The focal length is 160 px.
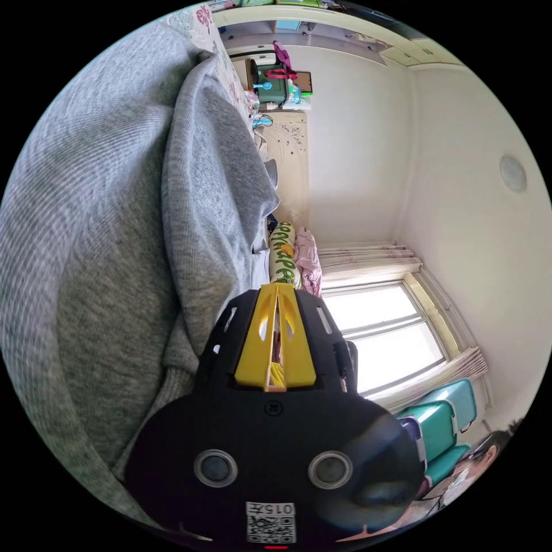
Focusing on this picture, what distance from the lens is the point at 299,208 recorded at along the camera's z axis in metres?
2.328

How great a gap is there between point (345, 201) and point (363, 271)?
115.4cm

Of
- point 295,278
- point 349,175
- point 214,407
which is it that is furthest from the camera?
point 349,175

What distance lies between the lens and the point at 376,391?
133.1cm

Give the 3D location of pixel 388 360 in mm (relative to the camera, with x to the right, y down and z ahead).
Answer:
(1375, 961, 1582)

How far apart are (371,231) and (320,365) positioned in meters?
3.269

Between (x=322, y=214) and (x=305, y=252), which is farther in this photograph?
(x=322, y=214)

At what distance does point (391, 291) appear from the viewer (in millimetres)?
2288

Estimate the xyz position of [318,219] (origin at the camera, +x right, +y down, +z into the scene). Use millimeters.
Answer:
(677, -1021, 2484)

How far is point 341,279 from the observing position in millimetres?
2241

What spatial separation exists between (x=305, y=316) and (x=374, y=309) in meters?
2.496

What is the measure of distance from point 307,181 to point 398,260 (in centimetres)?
193.5

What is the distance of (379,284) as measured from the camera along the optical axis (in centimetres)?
237.2

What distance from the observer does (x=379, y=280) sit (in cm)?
233.8

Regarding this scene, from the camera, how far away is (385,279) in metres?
2.341

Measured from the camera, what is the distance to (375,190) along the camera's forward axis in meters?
2.146

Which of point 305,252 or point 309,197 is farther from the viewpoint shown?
point 309,197

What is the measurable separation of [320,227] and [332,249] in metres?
0.407

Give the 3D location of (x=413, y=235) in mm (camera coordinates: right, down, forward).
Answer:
(2555, -872, 2324)

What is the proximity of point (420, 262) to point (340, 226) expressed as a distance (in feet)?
5.197

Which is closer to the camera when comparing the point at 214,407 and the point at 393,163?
the point at 214,407

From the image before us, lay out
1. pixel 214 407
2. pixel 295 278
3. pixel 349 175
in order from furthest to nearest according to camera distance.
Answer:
1. pixel 349 175
2. pixel 295 278
3. pixel 214 407

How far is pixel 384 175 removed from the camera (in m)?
1.958
